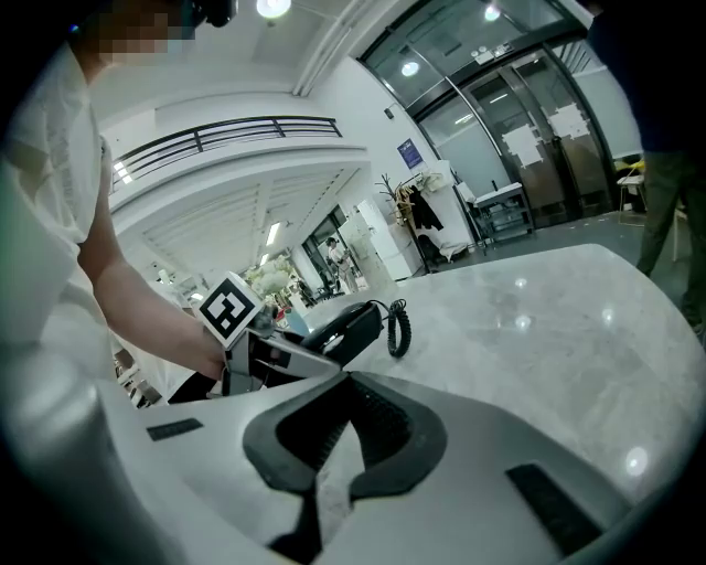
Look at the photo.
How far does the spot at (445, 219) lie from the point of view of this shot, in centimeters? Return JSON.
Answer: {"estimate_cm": 225.8}
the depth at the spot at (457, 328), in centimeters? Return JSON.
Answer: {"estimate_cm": 22.5}
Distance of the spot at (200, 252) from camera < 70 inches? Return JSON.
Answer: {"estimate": false}
